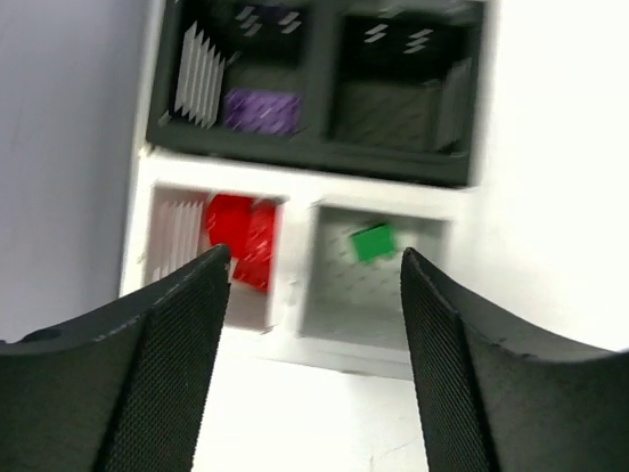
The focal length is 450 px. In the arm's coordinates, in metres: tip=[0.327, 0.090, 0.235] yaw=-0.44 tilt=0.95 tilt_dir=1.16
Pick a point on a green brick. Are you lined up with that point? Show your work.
Green brick: at (374, 243)
Where the gripper would land if it went straight down: (335, 240)
Error right in the picture ≈ 0.029 m
Error up in the picture ≈ -0.002 m
Picture right, in the arm's axes = (cos(yaw), sin(yaw)) = (cos(-0.44), sin(-0.44)) = (0.905, -0.426)
Picture up, in the arm's axes = (-sin(yaw), cos(yaw)) = (0.426, 0.905)
Move = error right · picture right + error up · picture up = 0.029 · (0.905, -0.426) + (-0.002) · (0.426, 0.905) = (0.025, -0.014) m
Goal = tip + move = (0.327, 0.090) + (0.025, -0.014) = (0.352, 0.076) m
Distance to move = √(0.025² + (-0.014)²) = 0.029 m
Lined up (within 0.02 m)? 0.029 ≥ 0.02, so no
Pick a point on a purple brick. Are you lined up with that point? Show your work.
Purple brick: at (255, 112)
Where the gripper would land if it went straight down: (335, 240)
Error right in the picture ≈ -0.059 m
Error up in the picture ≈ 0.096 m
Picture right, in the arm's axes = (cos(yaw), sin(yaw)) = (cos(-0.44), sin(-0.44)) = (0.905, -0.426)
Picture up, in the arm's axes = (-sin(yaw), cos(yaw)) = (0.426, 0.905)
Move = error right · picture right + error up · picture up = -0.059 · (0.905, -0.426) + 0.096 · (0.426, 0.905) = (-0.012, 0.112) m
Goal = tip + move = (0.327, 0.090) + (-0.012, 0.112) = (0.315, 0.202) m
Distance to move = √((-0.012)² + 0.112²) = 0.113 m
Lined up (within 0.02 m)? 0.113 ≥ 0.02, so no
